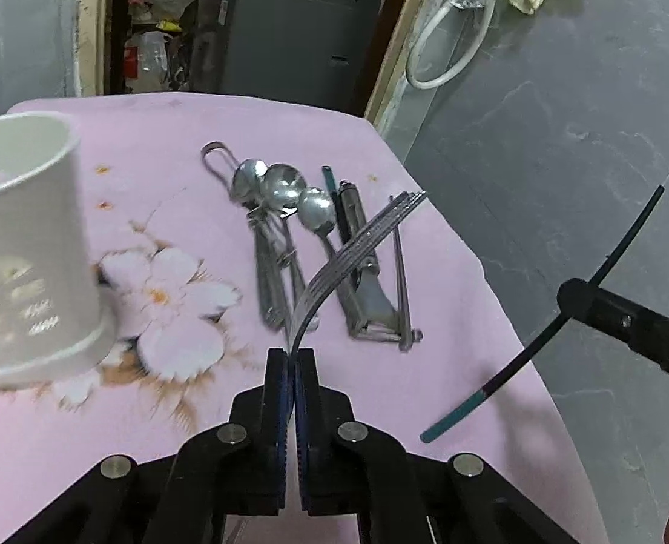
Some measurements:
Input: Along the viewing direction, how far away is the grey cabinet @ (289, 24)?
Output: 924 mm
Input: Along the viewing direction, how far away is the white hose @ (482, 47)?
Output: 696 mm
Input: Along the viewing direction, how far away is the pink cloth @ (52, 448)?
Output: 132 mm
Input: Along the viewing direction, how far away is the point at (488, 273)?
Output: 804 mm
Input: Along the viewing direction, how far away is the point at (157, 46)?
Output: 1223 mm
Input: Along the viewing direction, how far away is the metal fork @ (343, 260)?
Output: 141 mm
